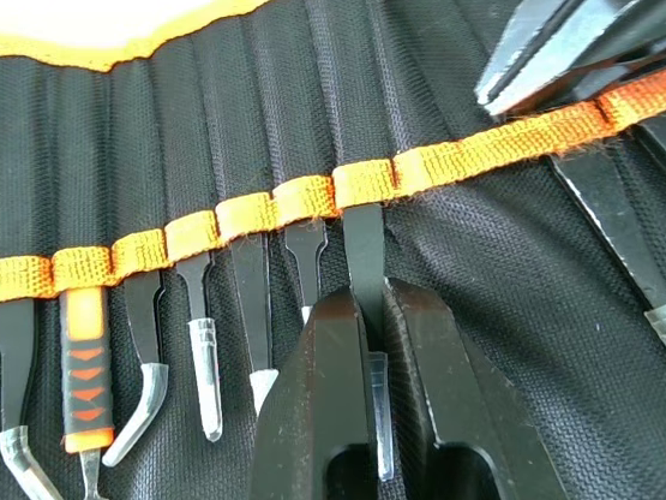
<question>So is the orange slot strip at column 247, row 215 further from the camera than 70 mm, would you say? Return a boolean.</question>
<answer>true</answer>
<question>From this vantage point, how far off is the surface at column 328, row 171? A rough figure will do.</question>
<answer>111 mm</answer>
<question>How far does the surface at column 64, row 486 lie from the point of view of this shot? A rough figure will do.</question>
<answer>99 mm</answer>
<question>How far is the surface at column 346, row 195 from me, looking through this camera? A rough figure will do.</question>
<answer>107 mm</answer>
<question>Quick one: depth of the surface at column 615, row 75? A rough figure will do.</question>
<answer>93 mm</answer>
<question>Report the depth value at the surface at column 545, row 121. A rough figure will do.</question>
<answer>105 mm</answer>
